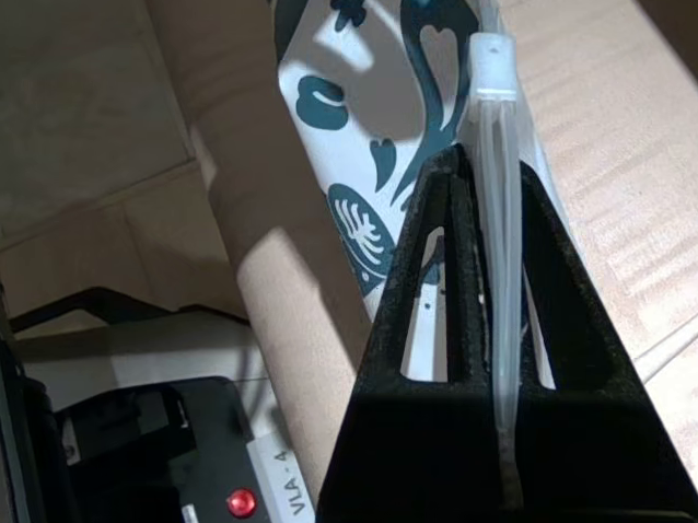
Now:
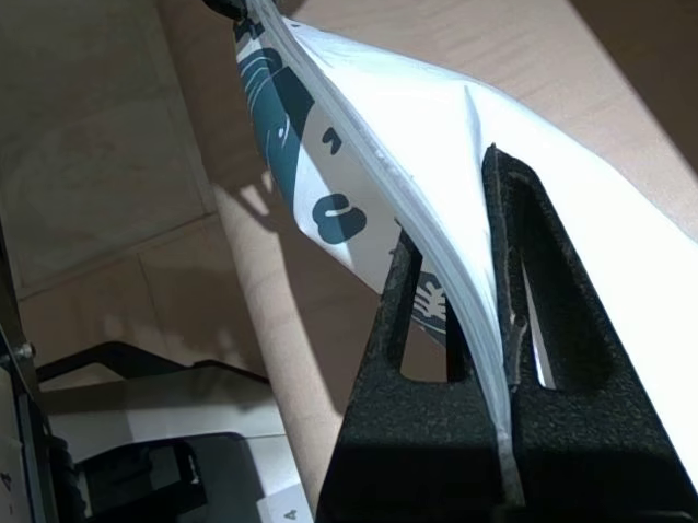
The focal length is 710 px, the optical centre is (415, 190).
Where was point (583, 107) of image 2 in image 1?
[579, 17]
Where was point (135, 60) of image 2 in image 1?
[111, 2]
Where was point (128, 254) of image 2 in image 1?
[111, 201]
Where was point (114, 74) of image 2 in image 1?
[90, 17]
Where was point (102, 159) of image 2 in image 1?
[80, 104]
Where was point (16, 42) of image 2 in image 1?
out of view
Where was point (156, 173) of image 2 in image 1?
[137, 118]
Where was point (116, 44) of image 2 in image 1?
out of view
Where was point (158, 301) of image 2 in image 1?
[142, 248]
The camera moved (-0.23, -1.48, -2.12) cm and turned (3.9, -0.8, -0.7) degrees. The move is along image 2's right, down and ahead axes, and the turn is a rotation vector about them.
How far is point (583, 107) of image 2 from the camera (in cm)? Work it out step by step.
In image 1: (579, 17)
Lens distortion: small
With the camera's turn undone = (579, 17) rotated by (-3.9, 0.8, 0.7) degrees = (589, 69)
Shift in y = 69 - 107 = -38 px
Pixels from centre = 69 - 190 = -121 px
Depth = (focal length * move down - pixels from centre * move ahead) / shift = (710 * (-1.48) - (-121) * (-2.12)) / (-38) = (-1050.8 - 256.52) / (-38) = -1307.32 / (-38) = 34.4 cm
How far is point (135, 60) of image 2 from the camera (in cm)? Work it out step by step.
In image 1: (111, 2)
Lens distortion: small
With the camera's turn undone = (111, 2) rotated by (-3.9, 0.8, 0.7) degrees = (129, 50)
Shift in y = 50 - 60 = -10 px
Pixels from centre = 50 - 190 = -140 px
Depth = (focal length * move down - pixels from centre * move ahead) / shift = (710 * (-1.48) - (-140) * (-2.12)) / (-10) = (-1050.8 - 296.8) / (-10) = -1347.6 / (-10) = 134.8 cm
